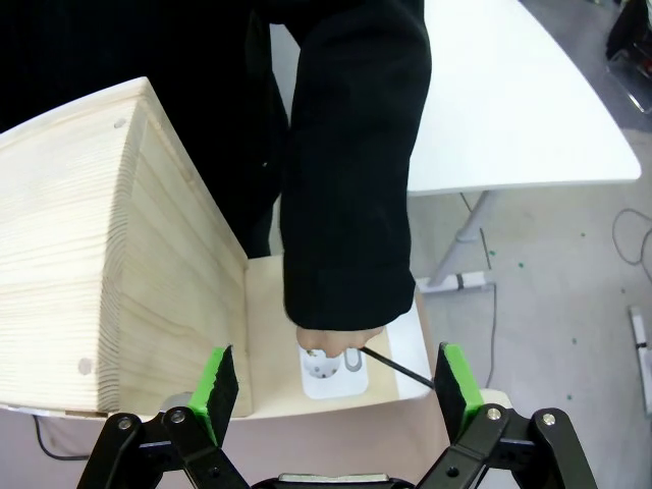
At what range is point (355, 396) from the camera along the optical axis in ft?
1.282

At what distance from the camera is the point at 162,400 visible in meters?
0.185

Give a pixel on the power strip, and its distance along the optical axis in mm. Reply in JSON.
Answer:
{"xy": [335, 378], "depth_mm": 373}

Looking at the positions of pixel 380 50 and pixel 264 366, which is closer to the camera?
pixel 380 50

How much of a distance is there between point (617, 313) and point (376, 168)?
173.1 cm

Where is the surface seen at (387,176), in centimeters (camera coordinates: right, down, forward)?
(4.3, -5.3, 25.3)

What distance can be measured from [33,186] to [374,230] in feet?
0.757

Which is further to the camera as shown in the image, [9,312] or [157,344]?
[157,344]

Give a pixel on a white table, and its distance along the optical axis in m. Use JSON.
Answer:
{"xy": [509, 102], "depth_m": 0.660}

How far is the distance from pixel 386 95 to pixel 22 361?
27.3cm

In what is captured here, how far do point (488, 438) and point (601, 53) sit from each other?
3.561 m

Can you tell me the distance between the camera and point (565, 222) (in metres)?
1.517

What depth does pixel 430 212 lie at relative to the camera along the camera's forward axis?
5.220 ft

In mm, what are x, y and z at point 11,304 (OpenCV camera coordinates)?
(-169, 28, 144)

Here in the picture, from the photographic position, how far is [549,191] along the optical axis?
5.226 feet

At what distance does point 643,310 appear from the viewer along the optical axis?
1.306 metres

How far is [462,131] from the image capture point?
2.054 ft

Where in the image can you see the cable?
(396,368)

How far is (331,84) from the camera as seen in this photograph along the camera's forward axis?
23.7 cm

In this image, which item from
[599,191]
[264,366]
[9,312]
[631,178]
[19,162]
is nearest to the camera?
[9,312]
